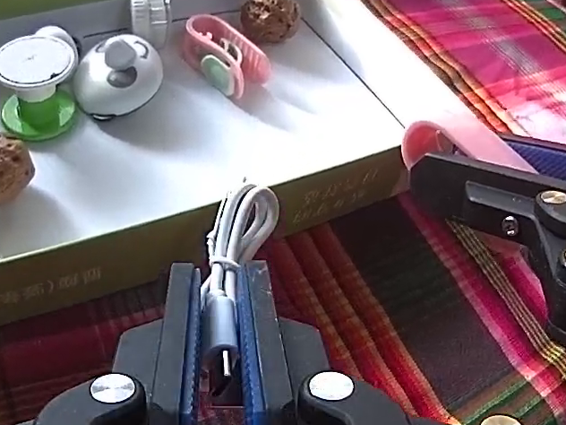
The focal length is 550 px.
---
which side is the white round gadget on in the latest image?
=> Left.
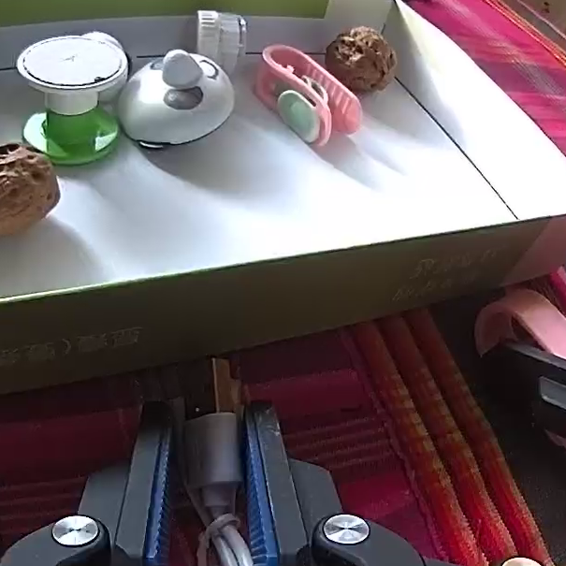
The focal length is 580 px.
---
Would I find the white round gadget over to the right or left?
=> Left.
